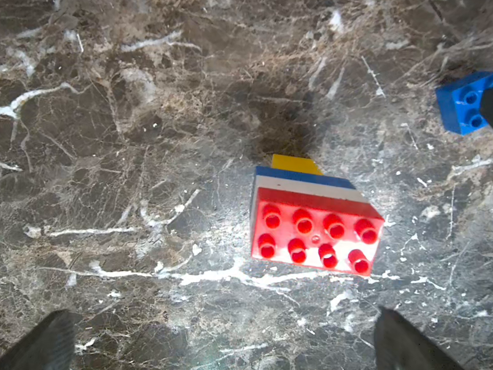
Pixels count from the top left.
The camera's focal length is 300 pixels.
Are my fingertips within 50 cm of the blue block @ (458, 97)? Answer yes or no.
yes
